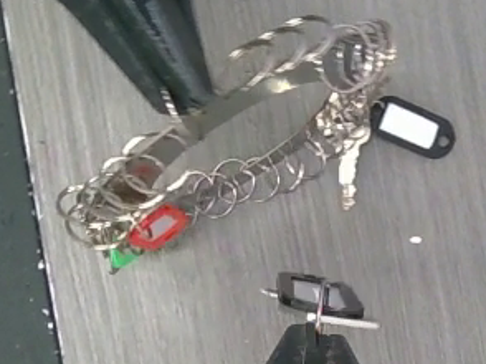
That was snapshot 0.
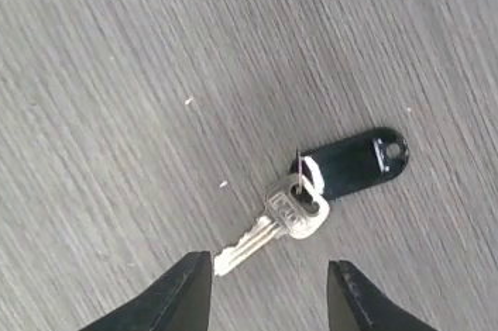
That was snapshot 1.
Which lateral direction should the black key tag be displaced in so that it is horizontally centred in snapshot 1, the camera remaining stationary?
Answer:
Left
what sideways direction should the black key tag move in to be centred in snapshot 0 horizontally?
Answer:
Left
